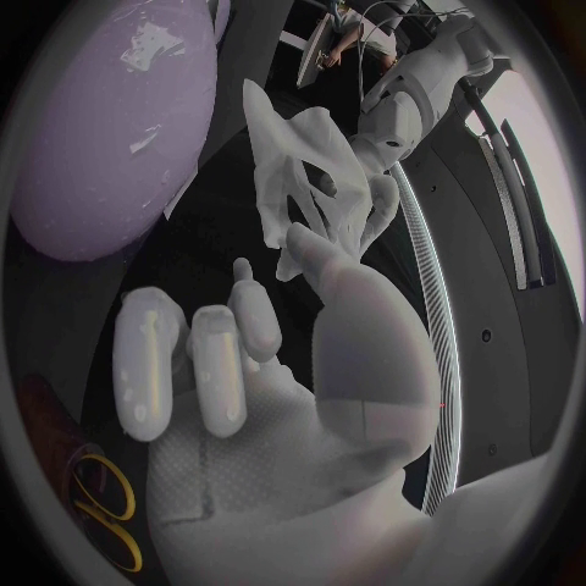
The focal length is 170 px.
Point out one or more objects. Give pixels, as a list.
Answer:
- yellow-handled scissors (104, 514)

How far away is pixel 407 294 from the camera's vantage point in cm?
97.3

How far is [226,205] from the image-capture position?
26.84 inches

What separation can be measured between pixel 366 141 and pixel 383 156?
0.031 m

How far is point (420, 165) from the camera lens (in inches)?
55.45

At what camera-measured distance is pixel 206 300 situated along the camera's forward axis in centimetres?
53.1

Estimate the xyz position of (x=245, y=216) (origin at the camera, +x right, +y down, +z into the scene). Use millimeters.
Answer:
(-198, -280, 713)

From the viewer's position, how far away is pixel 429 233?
1.248 m

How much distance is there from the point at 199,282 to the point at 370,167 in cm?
56.8

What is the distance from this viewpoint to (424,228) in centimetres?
130.0

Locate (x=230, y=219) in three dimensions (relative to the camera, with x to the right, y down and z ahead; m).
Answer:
(-0.260, -0.259, 0.671)

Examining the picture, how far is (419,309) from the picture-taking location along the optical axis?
100.0cm

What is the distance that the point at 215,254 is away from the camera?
0.595 meters

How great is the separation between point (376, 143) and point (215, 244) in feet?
1.965
